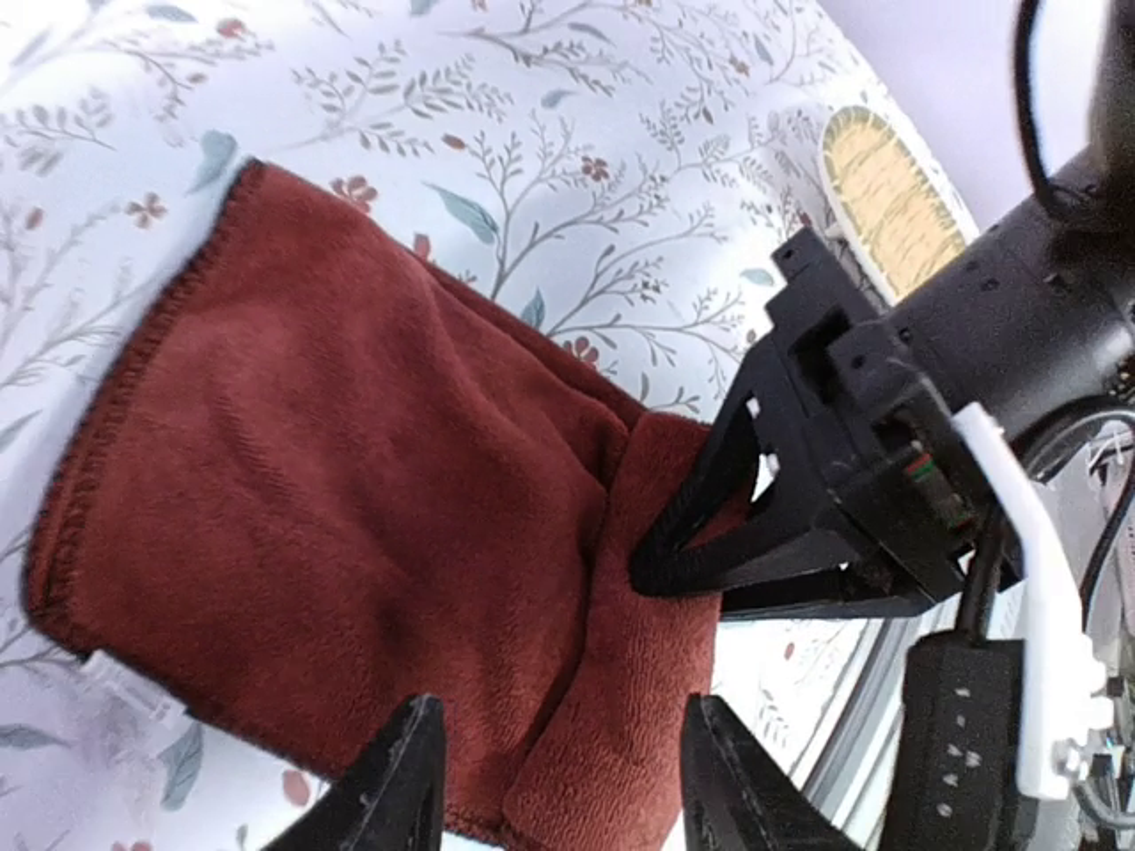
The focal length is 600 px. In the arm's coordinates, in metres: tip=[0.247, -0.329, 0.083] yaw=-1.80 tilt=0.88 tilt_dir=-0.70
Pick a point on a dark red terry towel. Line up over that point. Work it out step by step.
Dark red terry towel: pixel (344, 495)
Spot straight below the gripper: (441, 676)
Error right in the image ≈ -0.028 m
Error up in the image ≈ 0.048 m
Image right, in the arm's axes = (cos(yaw), sin(yaw)) = (cos(-1.80), sin(-1.80)) = (-0.227, -0.974)
Image up, in the arm's axes = (-sin(yaw), cos(yaw)) = (0.974, -0.227)
Move = error right * image right + error up * image up = -0.028 * (-0.227, -0.974) + 0.048 * (0.974, -0.227) = (0.053, 0.016) m
New position = tip + move = (0.247, -0.329) + (0.053, 0.016) = (0.300, -0.313) m
Distance to move = sqrt(0.053^2 + 0.016^2) = 0.055 m
Already lined up (within 0.02 m)? 0.055 >= 0.02, so no
